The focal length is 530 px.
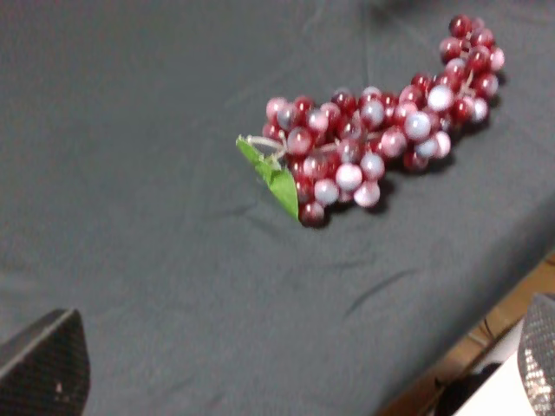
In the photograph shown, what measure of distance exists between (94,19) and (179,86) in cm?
10.9

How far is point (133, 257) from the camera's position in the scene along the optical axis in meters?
0.37

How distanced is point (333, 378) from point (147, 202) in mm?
183

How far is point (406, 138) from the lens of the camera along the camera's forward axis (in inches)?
14.94

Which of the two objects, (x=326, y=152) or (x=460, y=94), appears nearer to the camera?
(x=326, y=152)

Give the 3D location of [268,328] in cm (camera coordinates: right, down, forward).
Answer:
(-0.5, 8.3, 35.4)

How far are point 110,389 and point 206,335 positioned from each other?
6.7 centimetres

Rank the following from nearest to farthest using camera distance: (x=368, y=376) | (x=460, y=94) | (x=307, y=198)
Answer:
(x=368, y=376)
(x=307, y=198)
(x=460, y=94)

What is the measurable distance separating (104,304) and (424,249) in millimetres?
228

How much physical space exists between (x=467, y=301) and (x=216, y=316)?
0.18 m

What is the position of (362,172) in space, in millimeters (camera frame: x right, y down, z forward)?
(61, -24, 374)

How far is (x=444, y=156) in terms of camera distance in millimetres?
425

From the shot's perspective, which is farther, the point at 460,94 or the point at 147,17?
the point at 147,17

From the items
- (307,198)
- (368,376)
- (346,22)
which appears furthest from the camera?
(346,22)

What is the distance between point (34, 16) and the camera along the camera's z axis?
47.7cm

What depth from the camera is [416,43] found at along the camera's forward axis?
481mm

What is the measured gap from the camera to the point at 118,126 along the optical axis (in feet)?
1.40

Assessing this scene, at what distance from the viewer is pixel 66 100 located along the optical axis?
0.43 metres

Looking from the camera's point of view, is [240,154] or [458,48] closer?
[240,154]

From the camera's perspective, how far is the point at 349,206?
400 millimetres

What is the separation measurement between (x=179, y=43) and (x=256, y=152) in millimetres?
160

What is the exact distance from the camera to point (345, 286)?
0.37 metres

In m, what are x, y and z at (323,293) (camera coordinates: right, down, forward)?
(0.032, 0.061, 0.367)
